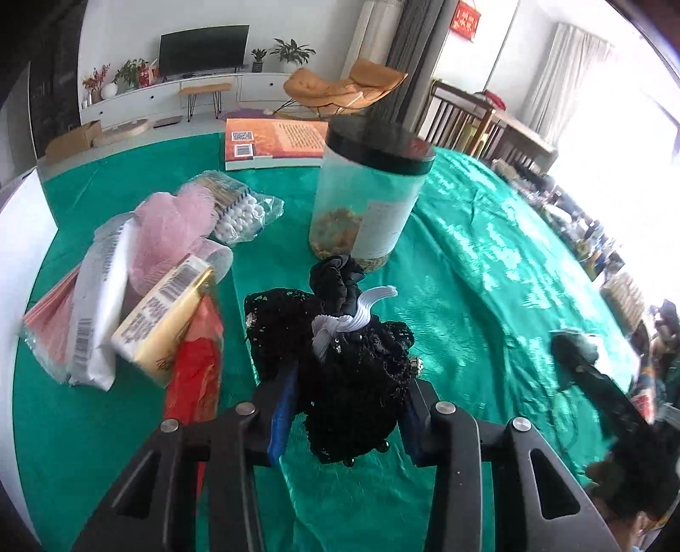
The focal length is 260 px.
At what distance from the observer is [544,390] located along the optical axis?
0.189 metres

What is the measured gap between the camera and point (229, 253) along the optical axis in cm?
17.2

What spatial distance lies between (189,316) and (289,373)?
0.072 m

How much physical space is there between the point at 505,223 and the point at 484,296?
22.4cm

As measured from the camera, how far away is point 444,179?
1.380ft

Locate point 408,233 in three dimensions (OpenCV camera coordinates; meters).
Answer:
(0.071, -0.066, 0.278)

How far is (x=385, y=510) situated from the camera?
0.380 ft

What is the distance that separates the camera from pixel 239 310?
177 mm

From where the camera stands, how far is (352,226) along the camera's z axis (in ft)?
0.610

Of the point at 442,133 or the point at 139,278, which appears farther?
the point at 442,133

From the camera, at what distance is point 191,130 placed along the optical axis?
148.4 centimetres

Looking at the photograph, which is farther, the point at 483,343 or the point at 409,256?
the point at 409,256

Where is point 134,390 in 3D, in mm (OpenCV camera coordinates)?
(-136, 63, 121)

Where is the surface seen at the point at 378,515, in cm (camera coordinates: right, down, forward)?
(2.0, 13.2, 11.3)

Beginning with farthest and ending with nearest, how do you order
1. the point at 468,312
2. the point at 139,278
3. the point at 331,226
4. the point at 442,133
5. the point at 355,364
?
the point at 442,133
the point at 468,312
the point at 331,226
the point at 139,278
the point at 355,364

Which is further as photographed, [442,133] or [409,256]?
[442,133]

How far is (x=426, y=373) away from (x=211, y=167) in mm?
346

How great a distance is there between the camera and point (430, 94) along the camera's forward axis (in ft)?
5.642

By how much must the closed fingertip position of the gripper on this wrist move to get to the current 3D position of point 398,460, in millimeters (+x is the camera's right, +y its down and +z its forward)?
(34, 70, 7)

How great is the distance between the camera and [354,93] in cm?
131.1

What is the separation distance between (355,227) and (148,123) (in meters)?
2.638

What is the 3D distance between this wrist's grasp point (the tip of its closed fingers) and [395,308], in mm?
93

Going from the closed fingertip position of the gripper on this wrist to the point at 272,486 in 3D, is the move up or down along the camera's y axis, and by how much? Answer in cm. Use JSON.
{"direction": "down", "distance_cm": 7.3}

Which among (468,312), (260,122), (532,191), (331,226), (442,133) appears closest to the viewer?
(331,226)

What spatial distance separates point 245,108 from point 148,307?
262.1 cm

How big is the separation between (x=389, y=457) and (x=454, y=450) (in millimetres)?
101

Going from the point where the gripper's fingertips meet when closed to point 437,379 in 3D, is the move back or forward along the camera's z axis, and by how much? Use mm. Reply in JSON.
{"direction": "forward", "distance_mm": 48}
